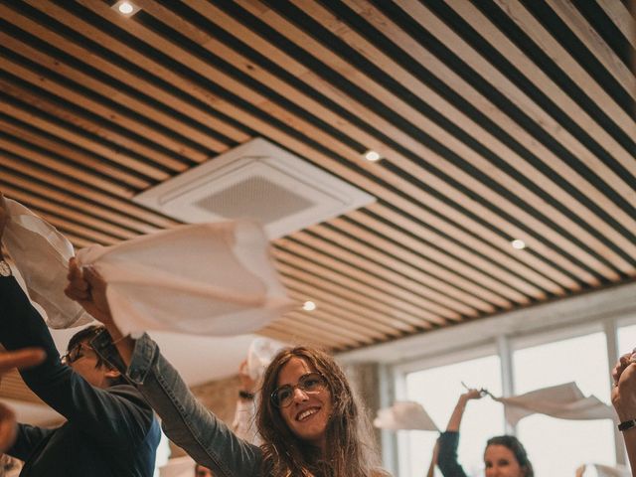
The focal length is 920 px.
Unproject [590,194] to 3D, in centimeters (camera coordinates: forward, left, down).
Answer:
(524, -155, -25)

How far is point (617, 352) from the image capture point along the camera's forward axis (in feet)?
23.1

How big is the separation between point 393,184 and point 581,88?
125cm

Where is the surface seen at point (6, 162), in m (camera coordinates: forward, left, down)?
(4.59, 1.55, -0.38)

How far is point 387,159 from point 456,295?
7.52 ft

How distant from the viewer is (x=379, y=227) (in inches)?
220

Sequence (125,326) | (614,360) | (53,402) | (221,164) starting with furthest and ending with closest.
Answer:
(614,360), (221,164), (53,402), (125,326)

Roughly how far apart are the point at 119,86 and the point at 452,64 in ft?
4.69

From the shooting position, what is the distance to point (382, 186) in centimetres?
508

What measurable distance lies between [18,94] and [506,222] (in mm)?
2924

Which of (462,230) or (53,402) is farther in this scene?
(462,230)

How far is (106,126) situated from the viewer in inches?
170

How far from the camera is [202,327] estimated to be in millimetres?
1544

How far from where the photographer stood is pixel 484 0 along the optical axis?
3520 mm

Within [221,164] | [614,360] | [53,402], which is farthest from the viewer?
[614,360]

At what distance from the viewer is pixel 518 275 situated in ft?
21.1

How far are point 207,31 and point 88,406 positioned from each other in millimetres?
2080

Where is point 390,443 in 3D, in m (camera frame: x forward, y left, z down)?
(8.45, -0.66, 1.88)

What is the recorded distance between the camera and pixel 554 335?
749 cm

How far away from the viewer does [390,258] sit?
6.07m

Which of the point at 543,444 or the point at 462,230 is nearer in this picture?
the point at 462,230

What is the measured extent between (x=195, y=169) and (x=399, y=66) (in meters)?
1.28

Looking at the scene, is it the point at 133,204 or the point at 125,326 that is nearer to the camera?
the point at 125,326
